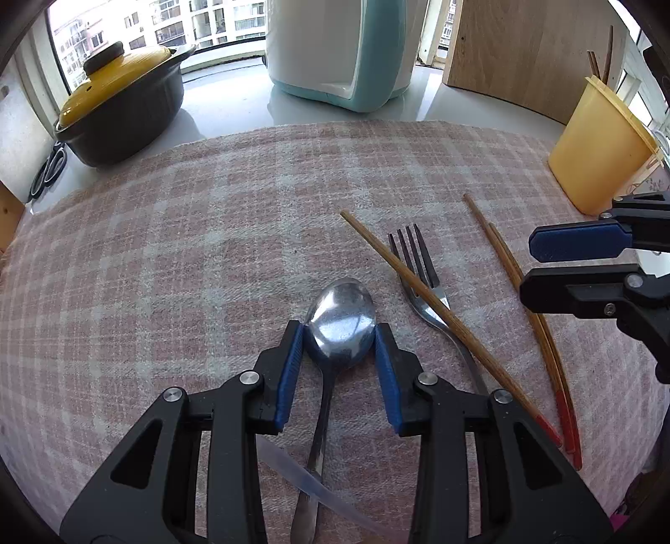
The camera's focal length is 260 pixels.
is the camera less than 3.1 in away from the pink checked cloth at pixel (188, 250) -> No.
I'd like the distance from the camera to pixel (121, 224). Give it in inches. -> 5.8 in.
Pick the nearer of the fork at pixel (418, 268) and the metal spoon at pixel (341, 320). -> The metal spoon.
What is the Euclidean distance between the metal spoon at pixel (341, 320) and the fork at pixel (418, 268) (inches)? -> 2.2 in.
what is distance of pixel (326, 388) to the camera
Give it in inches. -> 4.4 in.
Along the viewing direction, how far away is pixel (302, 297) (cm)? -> 13.4 cm.
